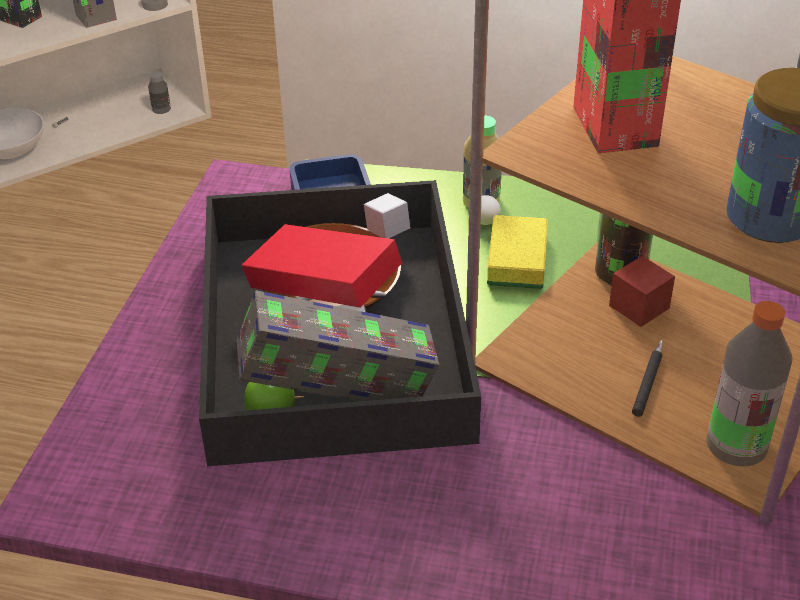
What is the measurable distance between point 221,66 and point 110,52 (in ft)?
0.966

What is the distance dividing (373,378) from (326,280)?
0.144m

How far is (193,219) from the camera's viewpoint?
5.507 ft

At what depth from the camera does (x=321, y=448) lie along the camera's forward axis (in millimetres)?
1336

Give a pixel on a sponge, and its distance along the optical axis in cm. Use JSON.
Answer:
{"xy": [517, 252], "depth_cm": 156.1}

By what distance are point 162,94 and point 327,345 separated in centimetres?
187.2

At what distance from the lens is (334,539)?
126.2 cm

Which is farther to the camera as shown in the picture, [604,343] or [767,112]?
[604,343]

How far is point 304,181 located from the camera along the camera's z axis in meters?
1.734

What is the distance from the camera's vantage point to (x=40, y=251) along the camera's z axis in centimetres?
264.9

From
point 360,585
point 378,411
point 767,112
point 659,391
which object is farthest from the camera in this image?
point 659,391

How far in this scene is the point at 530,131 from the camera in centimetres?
128.6

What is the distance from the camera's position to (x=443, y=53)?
6.467ft

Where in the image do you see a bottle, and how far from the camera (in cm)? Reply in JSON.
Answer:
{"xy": [750, 389], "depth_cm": 124.4}

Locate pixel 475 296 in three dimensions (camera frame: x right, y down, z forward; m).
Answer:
(0.085, -0.004, 1.371)

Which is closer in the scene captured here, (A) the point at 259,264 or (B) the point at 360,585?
(B) the point at 360,585

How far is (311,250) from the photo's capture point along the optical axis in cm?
146.6

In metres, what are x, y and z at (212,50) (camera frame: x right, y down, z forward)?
(-0.505, -0.672, 3.297)

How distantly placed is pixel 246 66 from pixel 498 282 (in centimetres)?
185.4
